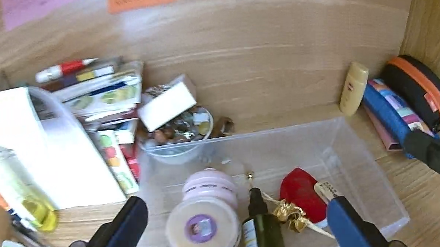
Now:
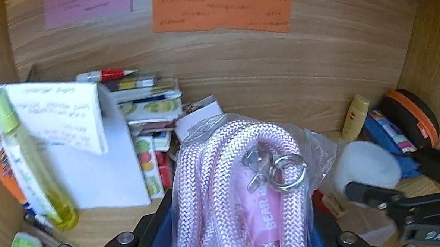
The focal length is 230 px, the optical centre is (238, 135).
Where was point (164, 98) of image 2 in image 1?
[124, 84]
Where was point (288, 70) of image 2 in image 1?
[270, 38]
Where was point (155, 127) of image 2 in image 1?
[114, 120]
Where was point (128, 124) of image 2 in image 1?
[82, 120]
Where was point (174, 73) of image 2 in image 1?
[139, 54]
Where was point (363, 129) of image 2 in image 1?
[363, 101]
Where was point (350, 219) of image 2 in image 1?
hidden
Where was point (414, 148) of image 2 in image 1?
[422, 123]
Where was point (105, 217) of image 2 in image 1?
[82, 216]
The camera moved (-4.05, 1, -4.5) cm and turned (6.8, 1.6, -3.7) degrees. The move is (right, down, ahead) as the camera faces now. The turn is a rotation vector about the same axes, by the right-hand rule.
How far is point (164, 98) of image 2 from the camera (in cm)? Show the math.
In image 1: (124, 84)
Lens distortion: too large to triangulate
Depth by eye ≈ 28.2 cm
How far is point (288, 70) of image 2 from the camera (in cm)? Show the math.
In image 1: (270, 38)
Lens distortion: too large to triangulate
Depth by eye ≈ 37.9 cm
